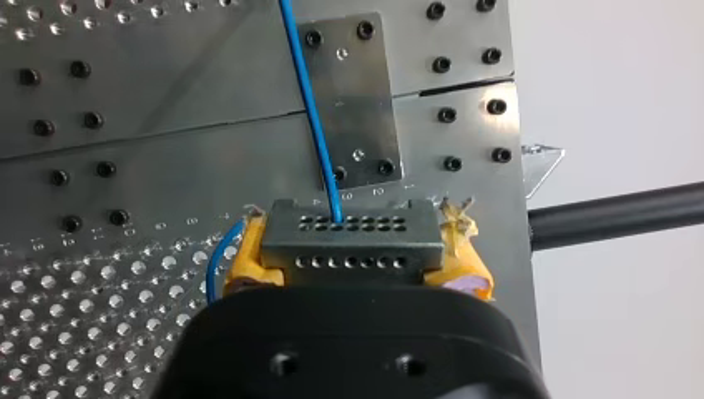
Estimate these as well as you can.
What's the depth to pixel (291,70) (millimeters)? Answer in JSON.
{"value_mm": 323}
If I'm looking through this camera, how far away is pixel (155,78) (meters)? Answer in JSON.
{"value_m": 0.324}
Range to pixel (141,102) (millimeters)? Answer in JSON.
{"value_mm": 327}
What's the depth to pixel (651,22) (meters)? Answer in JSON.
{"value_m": 0.340}
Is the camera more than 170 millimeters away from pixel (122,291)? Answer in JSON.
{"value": true}
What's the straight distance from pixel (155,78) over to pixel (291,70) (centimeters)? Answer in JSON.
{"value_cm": 8.8}
